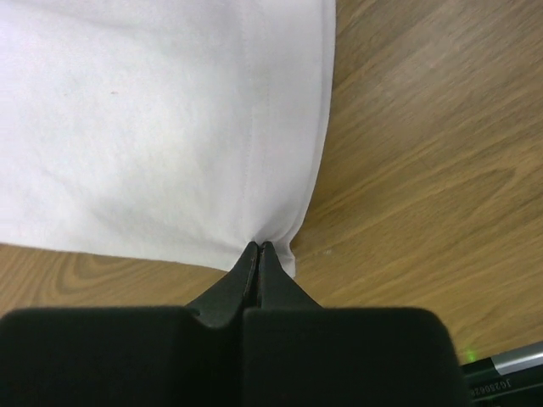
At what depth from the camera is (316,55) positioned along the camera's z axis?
0.359ft

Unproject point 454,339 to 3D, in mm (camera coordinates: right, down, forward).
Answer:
(103, 76, 187)

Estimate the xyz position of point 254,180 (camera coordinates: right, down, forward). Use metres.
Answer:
(-0.008, -0.010, 0.137)

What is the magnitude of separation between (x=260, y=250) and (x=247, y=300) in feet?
0.164

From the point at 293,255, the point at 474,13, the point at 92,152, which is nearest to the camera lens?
the point at 474,13

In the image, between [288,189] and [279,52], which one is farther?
[288,189]

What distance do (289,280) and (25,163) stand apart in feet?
0.407

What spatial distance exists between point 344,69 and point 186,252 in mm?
108

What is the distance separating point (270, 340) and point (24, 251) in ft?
0.631

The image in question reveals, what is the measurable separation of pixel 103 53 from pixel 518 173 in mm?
160

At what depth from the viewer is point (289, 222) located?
147 millimetres

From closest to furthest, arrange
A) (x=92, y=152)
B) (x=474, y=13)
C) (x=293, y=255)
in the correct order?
(x=474, y=13), (x=92, y=152), (x=293, y=255)

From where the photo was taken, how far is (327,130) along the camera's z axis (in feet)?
0.408

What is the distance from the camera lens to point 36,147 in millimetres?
136

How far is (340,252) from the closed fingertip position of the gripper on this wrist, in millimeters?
39

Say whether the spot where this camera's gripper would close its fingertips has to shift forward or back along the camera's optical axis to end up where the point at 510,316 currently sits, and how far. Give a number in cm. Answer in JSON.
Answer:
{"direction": "forward", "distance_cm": 2.5}

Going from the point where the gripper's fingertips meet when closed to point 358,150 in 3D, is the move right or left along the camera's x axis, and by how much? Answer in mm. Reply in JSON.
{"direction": "right", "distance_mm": 39}

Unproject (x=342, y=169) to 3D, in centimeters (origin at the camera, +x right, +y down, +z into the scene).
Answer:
(2.7, -1.4, 13.3)

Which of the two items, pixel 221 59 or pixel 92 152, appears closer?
pixel 221 59

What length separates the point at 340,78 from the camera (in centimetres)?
11.4

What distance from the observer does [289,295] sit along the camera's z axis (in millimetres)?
87

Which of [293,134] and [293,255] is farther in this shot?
[293,255]

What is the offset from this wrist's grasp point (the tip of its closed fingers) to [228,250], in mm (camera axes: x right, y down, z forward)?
(-15, 2, 9)

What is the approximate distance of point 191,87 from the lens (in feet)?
0.386

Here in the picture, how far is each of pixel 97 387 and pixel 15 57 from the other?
133 millimetres

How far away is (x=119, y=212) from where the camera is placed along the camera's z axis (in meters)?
0.149

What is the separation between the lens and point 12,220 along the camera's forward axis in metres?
0.158
